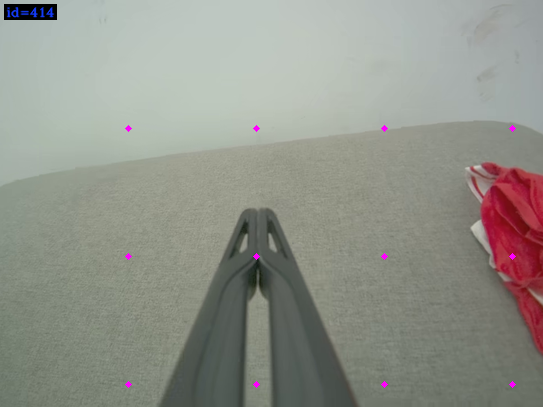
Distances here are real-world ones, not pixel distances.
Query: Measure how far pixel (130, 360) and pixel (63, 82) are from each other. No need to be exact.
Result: 71 centimetres
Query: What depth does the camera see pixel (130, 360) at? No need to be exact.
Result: 22 centimetres
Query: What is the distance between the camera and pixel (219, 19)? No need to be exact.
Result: 53 centimetres
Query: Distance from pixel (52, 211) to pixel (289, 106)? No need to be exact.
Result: 50 centimetres
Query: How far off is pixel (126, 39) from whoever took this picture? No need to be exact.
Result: 56 centimetres
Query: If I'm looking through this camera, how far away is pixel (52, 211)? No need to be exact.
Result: 41 centimetres
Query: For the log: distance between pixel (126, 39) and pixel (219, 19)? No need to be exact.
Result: 21 centimetres
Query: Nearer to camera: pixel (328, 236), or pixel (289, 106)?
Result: pixel (328, 236)
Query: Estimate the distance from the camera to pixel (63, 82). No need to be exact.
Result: 63 centimetres
